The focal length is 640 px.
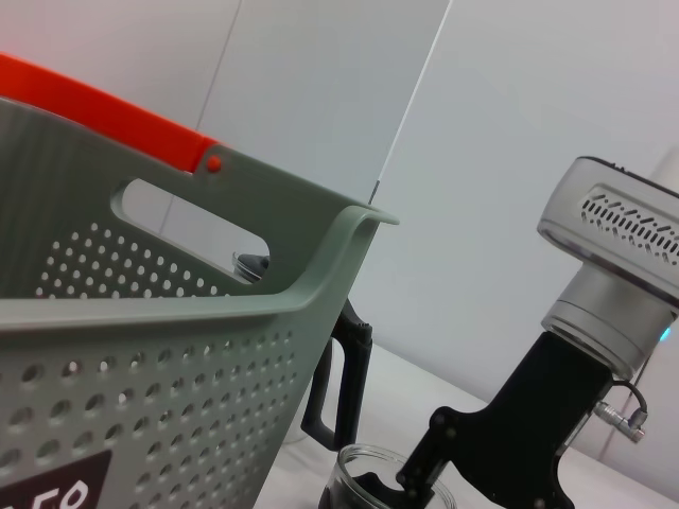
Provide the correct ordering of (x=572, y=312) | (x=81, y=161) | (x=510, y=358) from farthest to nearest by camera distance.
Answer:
1. (x=510, y=358)
2. (x=81, y=161)
3. (x=572, y=312)

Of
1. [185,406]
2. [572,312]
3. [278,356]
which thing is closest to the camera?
[185,406]

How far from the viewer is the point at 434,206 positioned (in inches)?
33.81

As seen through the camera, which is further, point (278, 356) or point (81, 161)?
point (81, 161)

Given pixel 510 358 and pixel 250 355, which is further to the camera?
pixel 510 358

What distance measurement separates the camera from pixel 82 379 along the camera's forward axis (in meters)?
0.153

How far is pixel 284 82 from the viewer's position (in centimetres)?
63.2

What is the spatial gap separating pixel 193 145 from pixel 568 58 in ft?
1.948

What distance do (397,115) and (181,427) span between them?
720mm

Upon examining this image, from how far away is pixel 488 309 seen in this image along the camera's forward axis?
83.1 cm

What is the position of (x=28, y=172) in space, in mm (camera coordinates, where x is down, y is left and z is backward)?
(-51, 178, -381)

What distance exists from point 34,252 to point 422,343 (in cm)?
57.4

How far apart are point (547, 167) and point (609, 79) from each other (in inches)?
4.79

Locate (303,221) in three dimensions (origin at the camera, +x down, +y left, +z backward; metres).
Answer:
(-0.019, 0.014, -0.324)

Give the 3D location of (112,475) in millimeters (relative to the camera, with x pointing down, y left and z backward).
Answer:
(60, 60, -179)

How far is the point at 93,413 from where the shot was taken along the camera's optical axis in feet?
0.531

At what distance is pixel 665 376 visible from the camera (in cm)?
75.3

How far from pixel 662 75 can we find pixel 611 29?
8.2 centimetres

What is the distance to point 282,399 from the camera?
26.9 centimetres

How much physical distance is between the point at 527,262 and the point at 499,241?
0.144ft

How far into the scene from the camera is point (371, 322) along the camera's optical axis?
0.894 meters

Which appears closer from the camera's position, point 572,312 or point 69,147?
point 572,312

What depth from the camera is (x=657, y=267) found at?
29.9 centimetres
